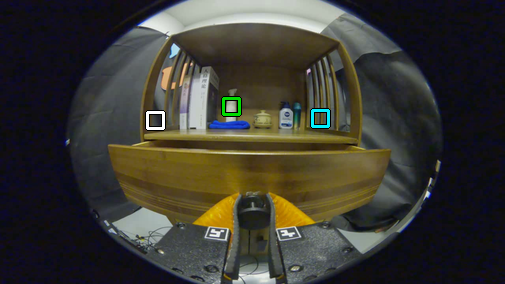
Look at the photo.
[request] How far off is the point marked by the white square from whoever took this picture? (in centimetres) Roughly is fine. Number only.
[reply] 83
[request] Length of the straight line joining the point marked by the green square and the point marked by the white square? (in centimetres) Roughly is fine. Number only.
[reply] 85
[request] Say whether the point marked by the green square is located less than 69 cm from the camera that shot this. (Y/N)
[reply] Y
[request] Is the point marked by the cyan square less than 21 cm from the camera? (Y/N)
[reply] N
